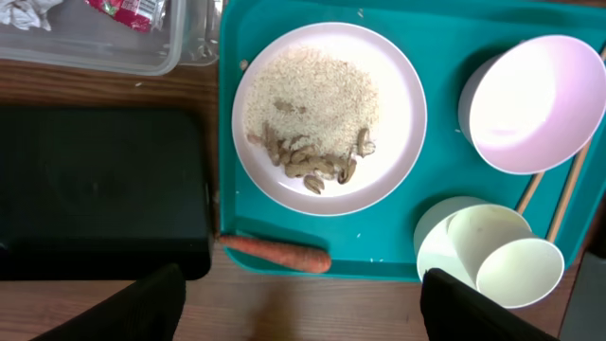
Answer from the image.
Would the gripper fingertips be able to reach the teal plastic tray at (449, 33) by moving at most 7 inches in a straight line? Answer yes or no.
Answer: no
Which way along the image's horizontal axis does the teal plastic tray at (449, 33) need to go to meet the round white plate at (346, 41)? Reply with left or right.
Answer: left
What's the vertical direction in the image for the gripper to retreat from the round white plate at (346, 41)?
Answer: down
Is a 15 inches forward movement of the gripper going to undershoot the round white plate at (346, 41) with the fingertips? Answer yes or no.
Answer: no
